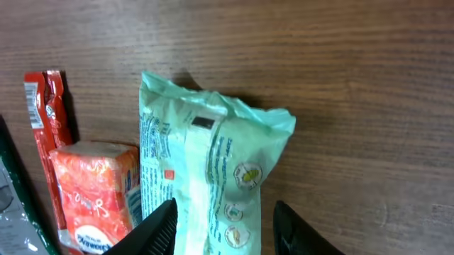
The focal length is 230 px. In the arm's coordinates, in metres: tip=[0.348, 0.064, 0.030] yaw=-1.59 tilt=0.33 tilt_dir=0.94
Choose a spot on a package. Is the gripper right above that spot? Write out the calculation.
Package: at (213, 140)
Going straight down, the gripper lands at: (228, 202)
Offset right in the picture: about -0.007 m
Offset up in the picture: about 0.028 m
Picture right, in the arm's axes = (cos(yaw), sin(yaw)) = (cos(-1.59), sin(-1.59)) = (-0.019, -1.000)
Picture up, in the arm's axes = (-sin(yaw), cos(yaw)) = (1.000, -0.019)
Move = offset right * picture right + offset up * picture up = -0.007 * (-0.019, -1.000) + 0.028 * (1.000, -0.019) = (0.028, 0.006) m
Target = tip + move = (0.348, 0.064) + (0.028, 0.006) = (0.376, 0.070) m
Distance to move = sqrt(0.028^2 + 0.006^2) = 0.029 m
Lined up (within 0.02 m)? 0.029 >= 0.02, so no
